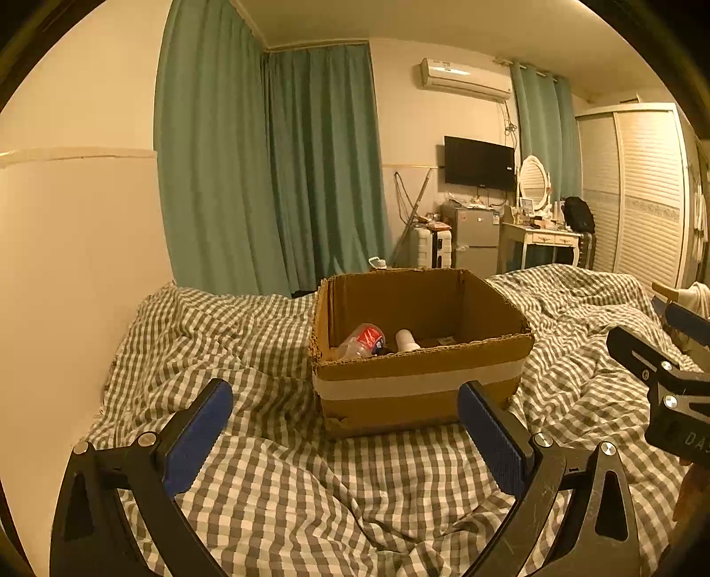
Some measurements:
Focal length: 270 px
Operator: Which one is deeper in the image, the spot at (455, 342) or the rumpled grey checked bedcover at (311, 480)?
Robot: the spot at (455, 342)
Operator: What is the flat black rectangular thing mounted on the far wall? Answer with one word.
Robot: Television
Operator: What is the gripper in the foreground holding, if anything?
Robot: Nothing, its jaws are open
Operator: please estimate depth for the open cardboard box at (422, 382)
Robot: about 288 mm
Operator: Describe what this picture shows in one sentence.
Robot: An open cardboard box with a clear bottle and a white item inside sits on a checked bedcover in a bedroom, with black gripper jaws in the foreground.
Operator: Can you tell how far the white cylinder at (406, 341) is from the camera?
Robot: about 483 mm
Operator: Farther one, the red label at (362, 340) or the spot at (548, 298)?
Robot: the spot at (548, 298)
